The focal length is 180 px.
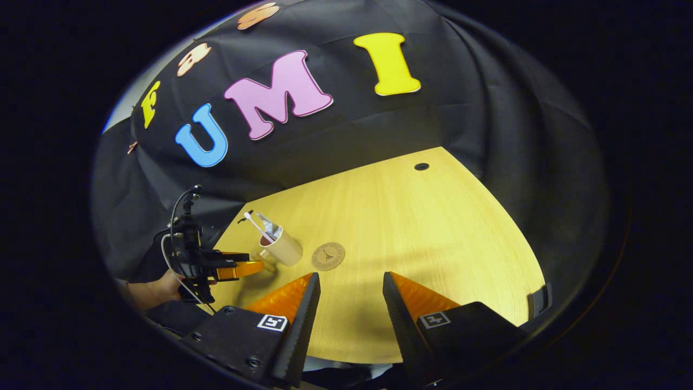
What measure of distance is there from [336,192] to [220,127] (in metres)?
0.616

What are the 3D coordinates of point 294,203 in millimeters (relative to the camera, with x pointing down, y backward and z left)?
(17, -688, 213)

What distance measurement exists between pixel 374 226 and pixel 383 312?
229 mm

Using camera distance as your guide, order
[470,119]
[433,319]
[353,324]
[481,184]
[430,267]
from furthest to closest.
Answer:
1. [470,119]
2. [481,184]
3. [430,267]
4. [353,324]
5. [433,319]

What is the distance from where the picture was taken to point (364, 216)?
456 millimetres

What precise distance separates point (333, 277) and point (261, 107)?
0.671m

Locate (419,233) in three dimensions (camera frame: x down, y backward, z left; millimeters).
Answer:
(79, -335, -150)

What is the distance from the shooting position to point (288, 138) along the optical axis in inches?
24.65

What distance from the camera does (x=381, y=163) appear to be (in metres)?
0.683

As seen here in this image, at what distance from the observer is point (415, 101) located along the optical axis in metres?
0.478

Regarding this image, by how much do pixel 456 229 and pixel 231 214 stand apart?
1.137 m

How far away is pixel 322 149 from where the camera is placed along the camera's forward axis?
66.9 cm

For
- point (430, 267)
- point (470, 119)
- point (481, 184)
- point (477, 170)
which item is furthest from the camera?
point (477, 170)

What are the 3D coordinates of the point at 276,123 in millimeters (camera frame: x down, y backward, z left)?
(-335, -569, 271)

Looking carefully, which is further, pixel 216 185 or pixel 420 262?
pixel 216 185

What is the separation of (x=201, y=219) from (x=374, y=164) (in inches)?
43.87

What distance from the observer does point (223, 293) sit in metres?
0.384

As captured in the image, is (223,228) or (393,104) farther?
(223,228)

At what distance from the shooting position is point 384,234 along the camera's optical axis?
1.233ft

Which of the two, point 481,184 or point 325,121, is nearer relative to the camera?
point 481,184

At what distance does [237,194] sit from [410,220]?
905 millimetres

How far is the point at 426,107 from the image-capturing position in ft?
1.601

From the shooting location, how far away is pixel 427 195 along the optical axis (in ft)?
1.379
